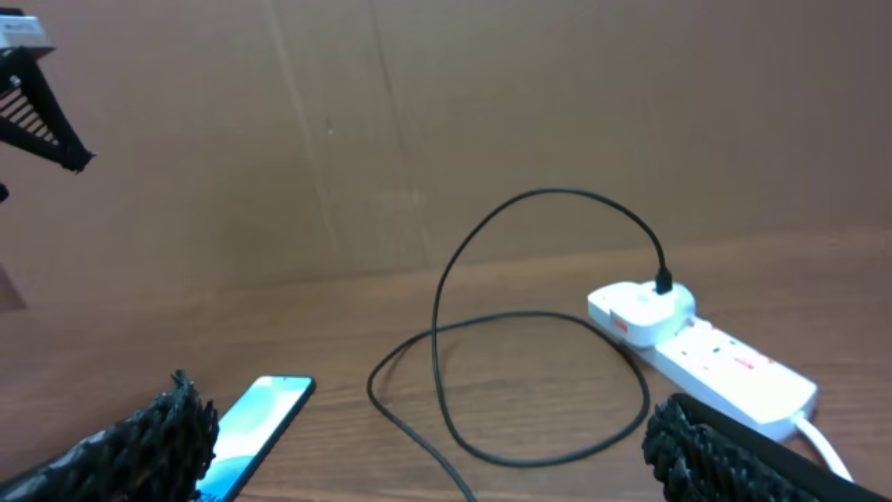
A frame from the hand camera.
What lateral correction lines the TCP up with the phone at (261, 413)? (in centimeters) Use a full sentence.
The side-to-side move that centers the gripper on the phone at (261, 413) is 17.7 cm to the left.
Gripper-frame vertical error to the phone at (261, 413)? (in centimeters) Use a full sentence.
The TCP, moving up or down in the gripper's own frame to center on the phone at (261, 413), needs to go 25.6 cm down.
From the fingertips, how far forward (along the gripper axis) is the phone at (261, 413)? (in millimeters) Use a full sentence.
The approach-axis offset between the TCP and the phone at (261, 413) is 258 mm.
